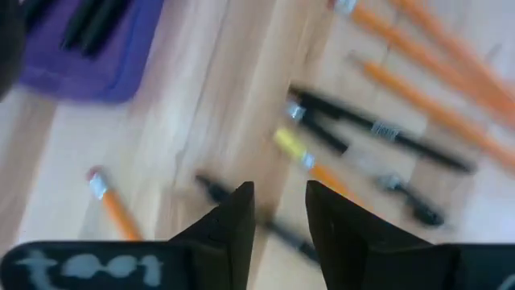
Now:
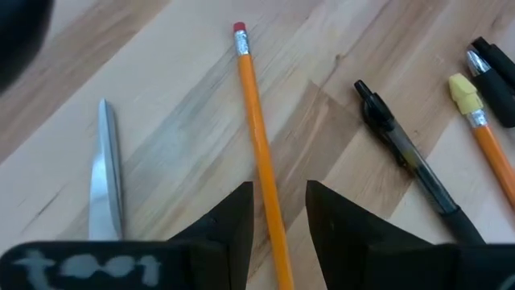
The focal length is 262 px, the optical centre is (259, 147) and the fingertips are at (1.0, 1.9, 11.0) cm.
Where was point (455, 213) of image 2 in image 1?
[306, 249]
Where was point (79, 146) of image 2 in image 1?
out of view
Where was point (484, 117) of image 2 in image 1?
[311, 158]
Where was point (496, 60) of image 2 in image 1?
[316, 98]
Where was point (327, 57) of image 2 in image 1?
[168, 162]
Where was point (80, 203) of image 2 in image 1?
out of view
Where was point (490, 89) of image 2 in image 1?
[317, 127]
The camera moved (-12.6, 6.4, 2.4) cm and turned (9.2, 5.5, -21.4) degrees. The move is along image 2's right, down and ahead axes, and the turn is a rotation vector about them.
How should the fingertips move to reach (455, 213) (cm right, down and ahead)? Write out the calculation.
Same point in image 1: (306, 249)
Lens distortion: small
Without the rotation = (306, 249) rotated by (-9.2, -5.5, 21.4) degrees = (232, 306)
Disparity in x = 232 - 455 = -223 px
Pixels from centre = 232 - 259 = -27 px
Depth = (focal length * move right - pixels from centre * move ahead) / disparity = (262 * (-12.6) - (-27) * 2.4) / (-223) = (-3301.2 - (-64.8)) / (-223) = -3236.4 / (-223) = 14.5 cm
Right of the camera: about 11.0 cm
Down from the camera: about 3.7 cm
From the fingertips = (right, down, depth) - fingertips = (11.0, 3.7, 14.5) - (1.0, 1.9, 11.0) = (10.0, 1.8, 3.5) cm
Would the fingertips close on that exact spot? no
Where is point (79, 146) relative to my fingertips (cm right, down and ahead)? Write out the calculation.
Same point in image 1: out of view, so can't triangulate
Depth: about 12.5 cm
Right of the camera = (x - centre x) * depth / focal length = (79 - 259) * 12.5 / 262 = -8.6 cm
Down from the camera = (y - centre y) * depth / focal length = (146 - 147) * 12.5 / 262 = 0.0 cm
From the fingertips = (right, down, depth) - fingertips = (-8.6, 0.0, 12.5) - (1.0, 1.9, 11.0) = (-9.6, -1.9, 1.5) cm
Would the fingertips close on that exact spot? no
